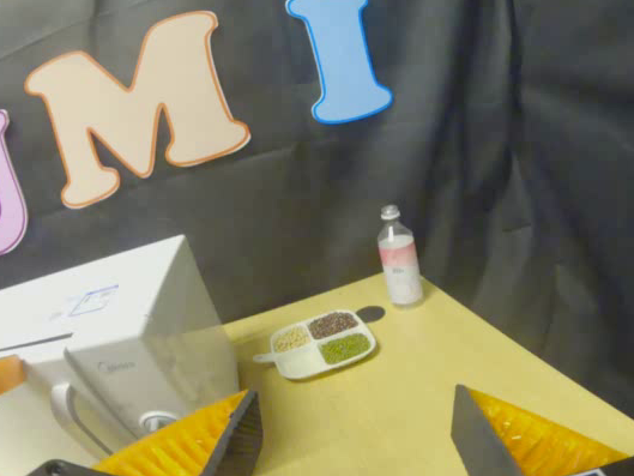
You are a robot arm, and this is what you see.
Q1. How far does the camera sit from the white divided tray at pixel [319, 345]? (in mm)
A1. 553 millimeters

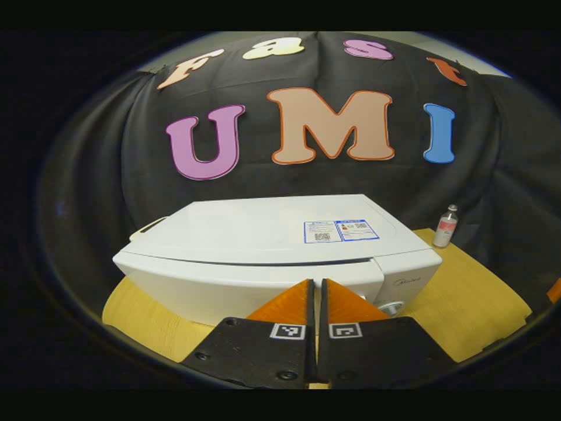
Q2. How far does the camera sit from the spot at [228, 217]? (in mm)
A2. 289 millimeters

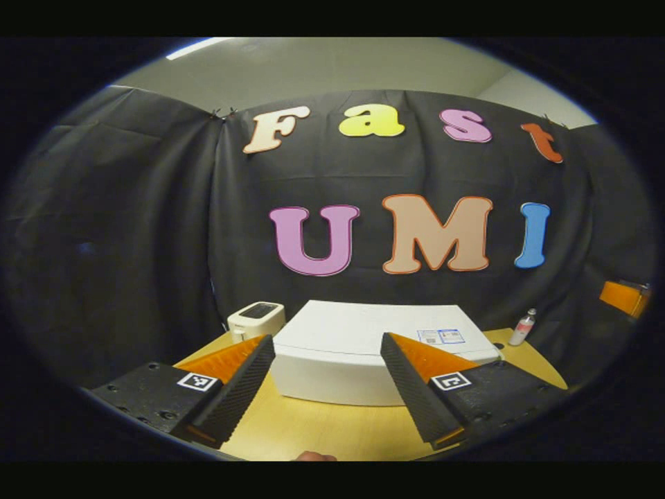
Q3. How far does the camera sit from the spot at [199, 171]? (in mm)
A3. 733 millimeters

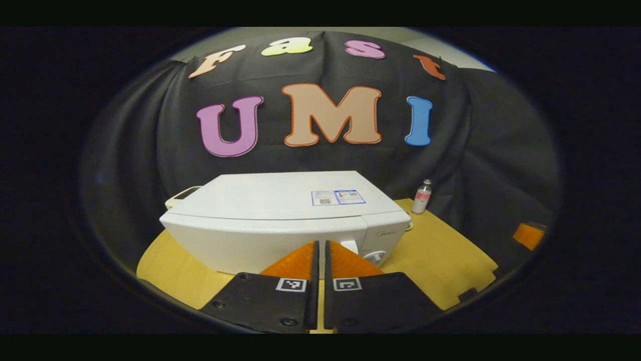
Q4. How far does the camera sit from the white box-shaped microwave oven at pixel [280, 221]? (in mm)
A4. 197 millimeters

